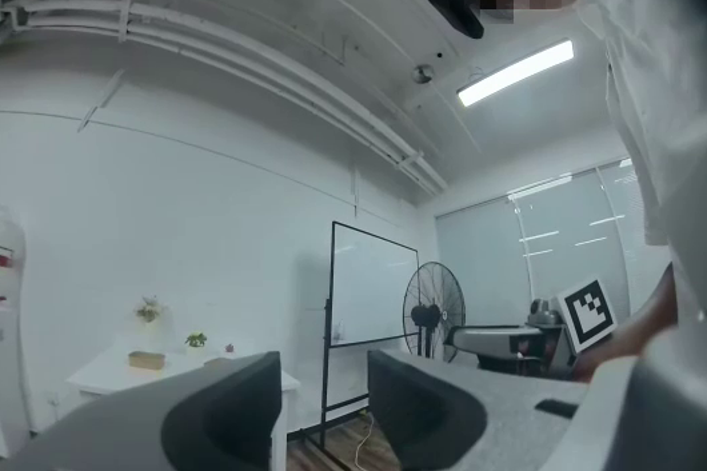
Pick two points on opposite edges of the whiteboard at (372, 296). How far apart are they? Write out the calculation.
Real size ≈ 89.7 cm
Endpoints: (371, 341), (375, 237)
Apparent size = √((375 − 371)² + (341 − 237)²) = 104 px
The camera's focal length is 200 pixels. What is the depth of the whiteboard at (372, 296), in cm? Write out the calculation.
Depth = focal length × real size ÷ apparent size = 200 × 89.7 ÷ 104 = 172.5 cm
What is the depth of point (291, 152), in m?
1.792
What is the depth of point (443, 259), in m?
2.610
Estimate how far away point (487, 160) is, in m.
2.297
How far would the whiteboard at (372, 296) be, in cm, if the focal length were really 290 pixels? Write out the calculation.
Depth = focal length × real size ÷ apparent size = 290 × 89.7 ÷ 104 = 250.1 cm
